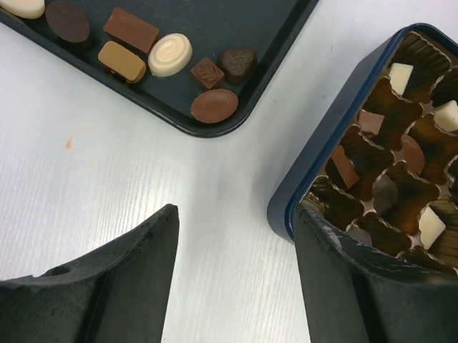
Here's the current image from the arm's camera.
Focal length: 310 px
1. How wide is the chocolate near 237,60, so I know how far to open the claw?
Approximately 2.8 centimeters
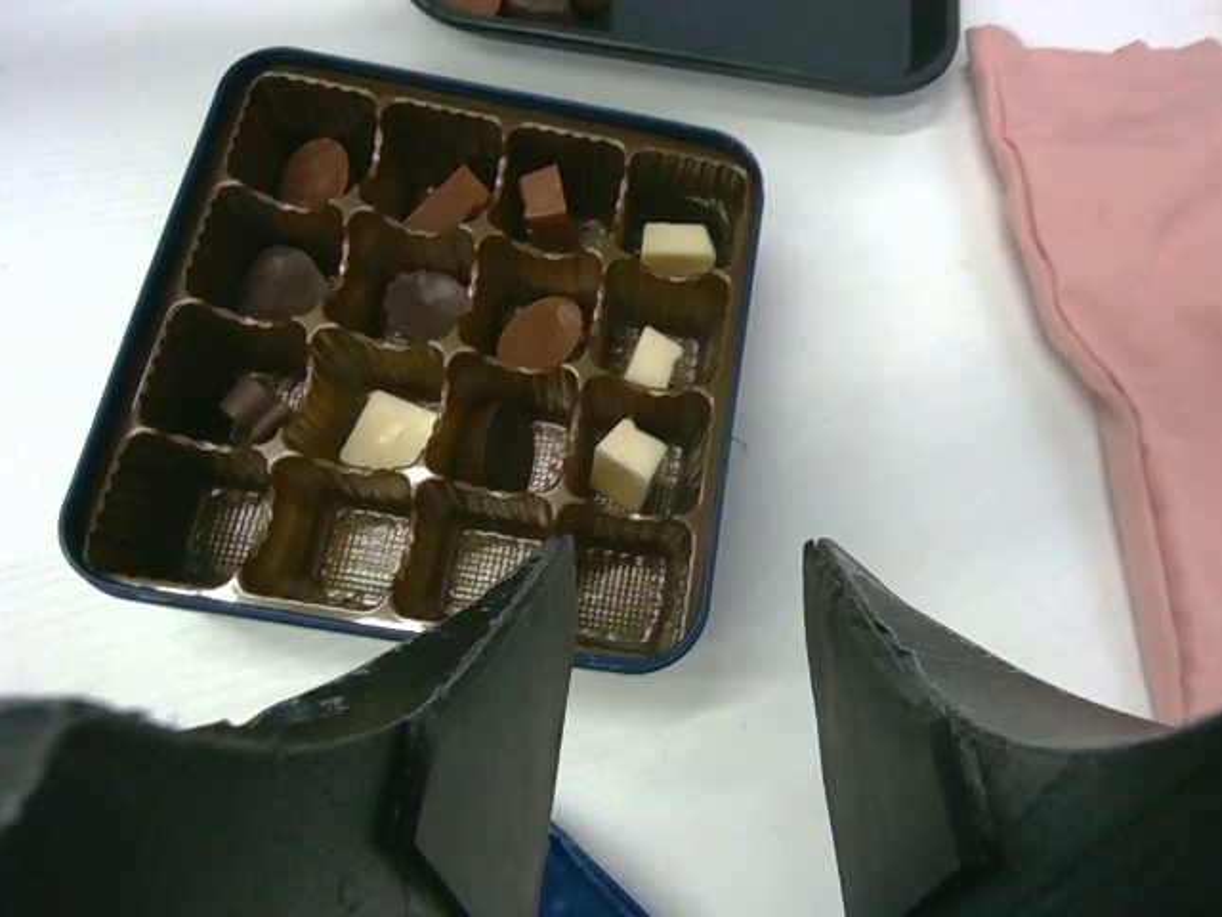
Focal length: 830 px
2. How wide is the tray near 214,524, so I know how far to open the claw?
Approximately 18.2 centimeters
